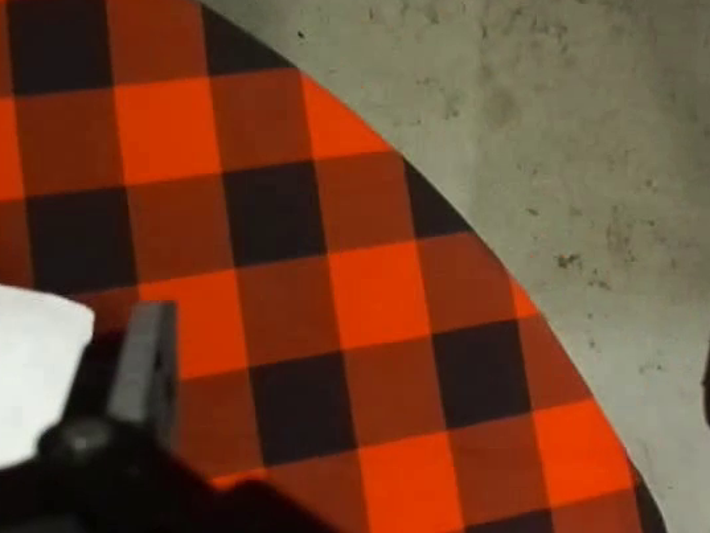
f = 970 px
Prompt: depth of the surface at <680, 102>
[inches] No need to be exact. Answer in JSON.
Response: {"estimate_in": 54}

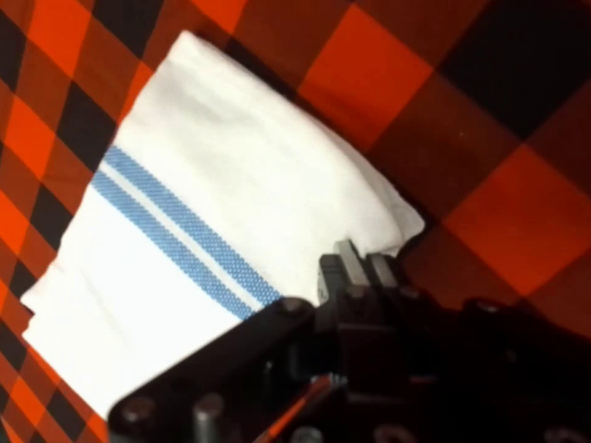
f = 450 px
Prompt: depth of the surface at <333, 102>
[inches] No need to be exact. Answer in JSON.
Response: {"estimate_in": 8}

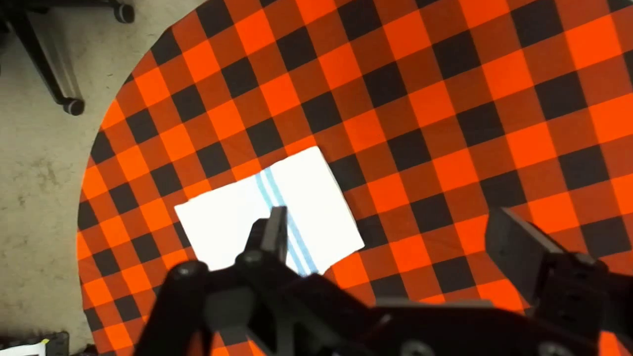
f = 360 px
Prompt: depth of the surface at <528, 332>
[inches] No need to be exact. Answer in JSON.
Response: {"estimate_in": 3}

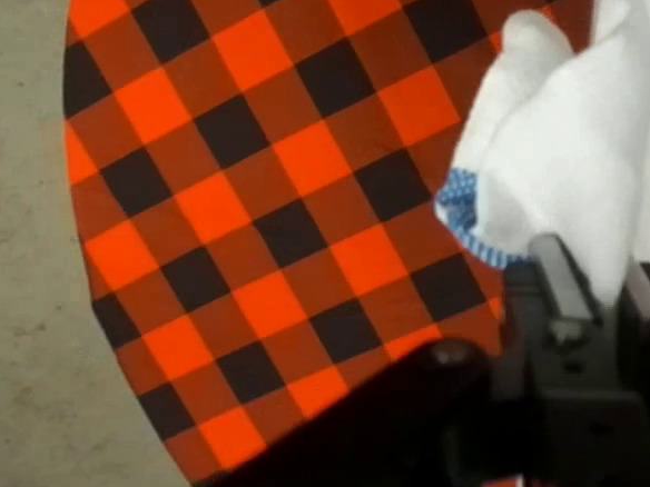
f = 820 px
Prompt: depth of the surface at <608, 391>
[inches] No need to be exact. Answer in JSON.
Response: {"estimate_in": 4}

